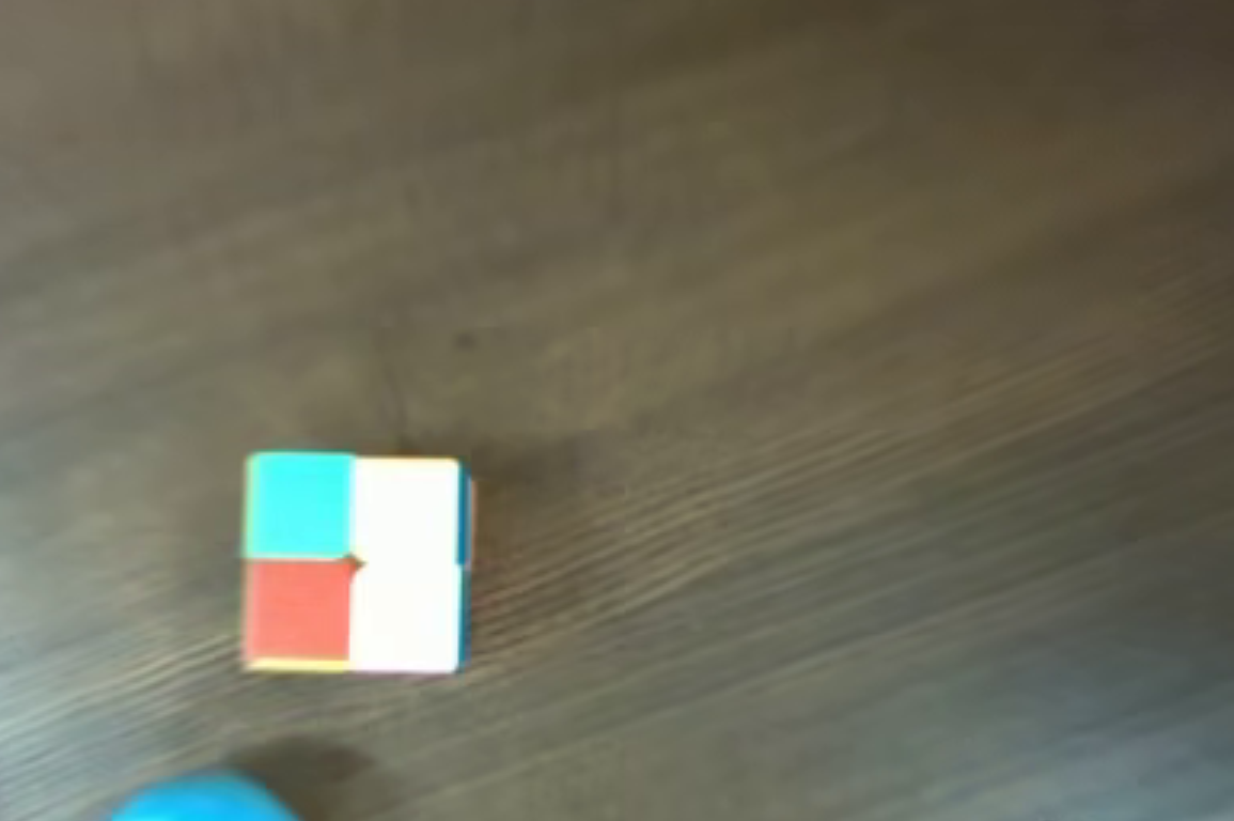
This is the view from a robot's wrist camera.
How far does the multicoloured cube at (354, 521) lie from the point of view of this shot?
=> I'd estimate 243 mm.
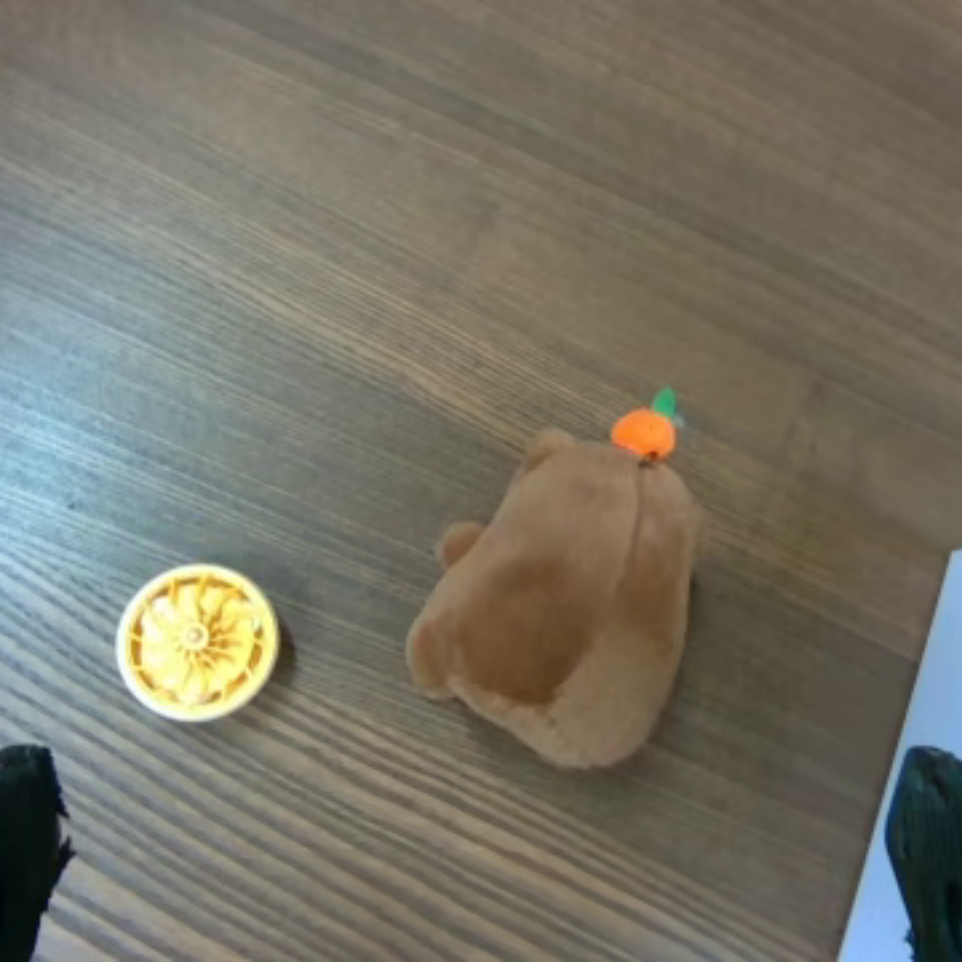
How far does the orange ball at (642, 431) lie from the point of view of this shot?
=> I'd estimate 315 mm.
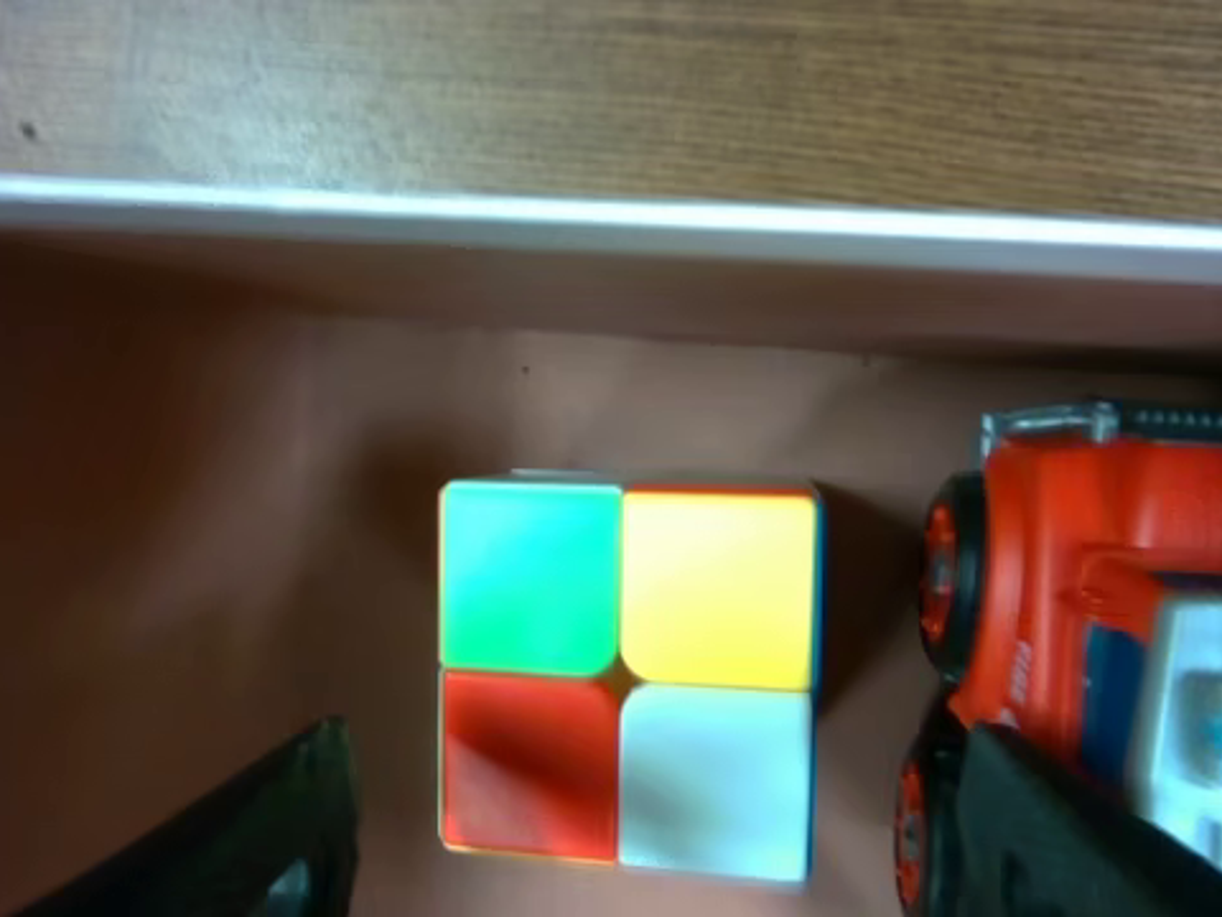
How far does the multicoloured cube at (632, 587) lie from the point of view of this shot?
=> I'd estimate 104 mm.
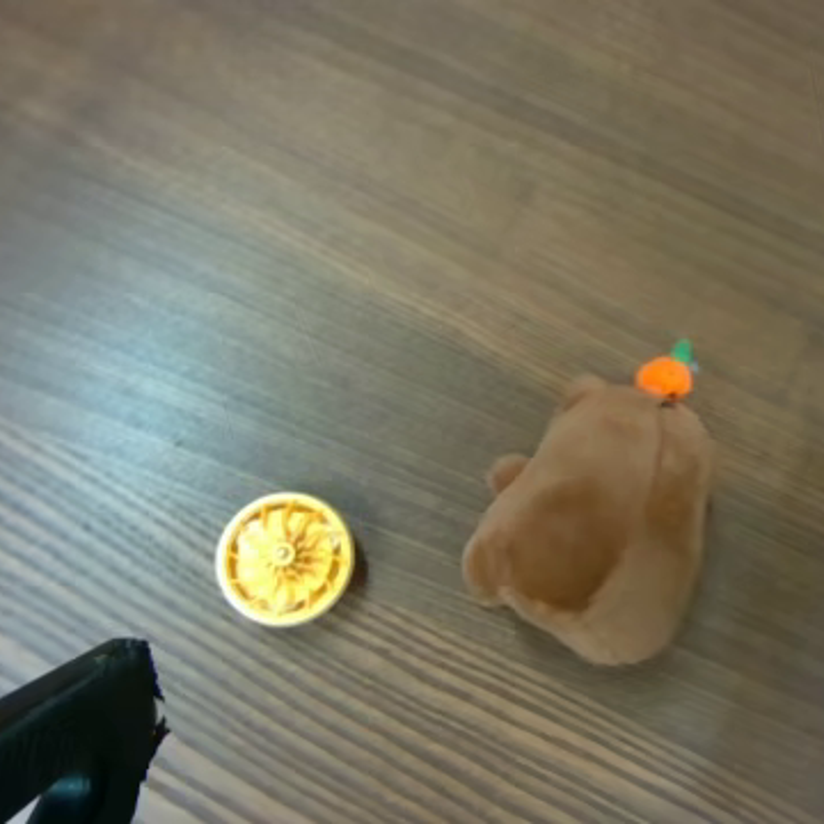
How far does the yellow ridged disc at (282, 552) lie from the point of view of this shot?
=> I'd estimate 284 mm.
